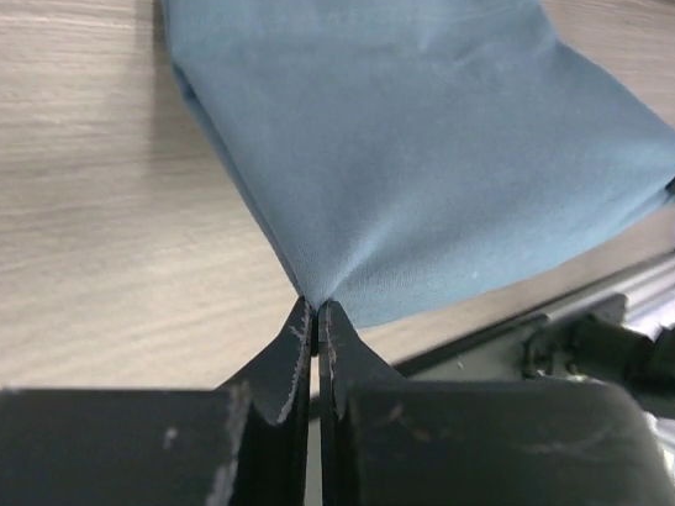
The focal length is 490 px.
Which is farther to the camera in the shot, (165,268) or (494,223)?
(165,268)

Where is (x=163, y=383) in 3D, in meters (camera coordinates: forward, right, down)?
(0.262, -0.095, 0.071)

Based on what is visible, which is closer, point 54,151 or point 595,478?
point 595,478

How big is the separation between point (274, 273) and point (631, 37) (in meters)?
0.444

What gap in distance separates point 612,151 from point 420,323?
19.7cm

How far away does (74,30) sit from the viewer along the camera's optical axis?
201mm

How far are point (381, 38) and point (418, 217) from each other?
13.8 cm

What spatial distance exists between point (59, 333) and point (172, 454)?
0.753 ft

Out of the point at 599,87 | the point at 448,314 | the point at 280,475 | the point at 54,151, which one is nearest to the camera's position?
the point at 280,475

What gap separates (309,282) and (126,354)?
150 mm

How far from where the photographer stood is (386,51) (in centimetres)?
26.7

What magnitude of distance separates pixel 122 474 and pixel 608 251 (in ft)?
2.055

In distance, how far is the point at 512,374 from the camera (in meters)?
0.481

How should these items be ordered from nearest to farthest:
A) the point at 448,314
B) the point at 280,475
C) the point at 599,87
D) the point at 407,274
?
the point at 280,475 → the point at 407,274 → the point at 599,87 → the point at 448,314

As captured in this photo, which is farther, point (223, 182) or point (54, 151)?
point (223, 182)

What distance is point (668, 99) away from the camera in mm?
562

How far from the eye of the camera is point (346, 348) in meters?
0.098

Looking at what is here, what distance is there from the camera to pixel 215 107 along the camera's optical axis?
205 mm

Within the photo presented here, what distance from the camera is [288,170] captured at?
187 millimetres

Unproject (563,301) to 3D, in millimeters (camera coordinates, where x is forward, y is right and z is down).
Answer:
(511, 237, 51)

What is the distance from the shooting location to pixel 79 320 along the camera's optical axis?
229mm

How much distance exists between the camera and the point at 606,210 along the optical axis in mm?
220

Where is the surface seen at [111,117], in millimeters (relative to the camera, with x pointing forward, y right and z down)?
(217, -103, -62)
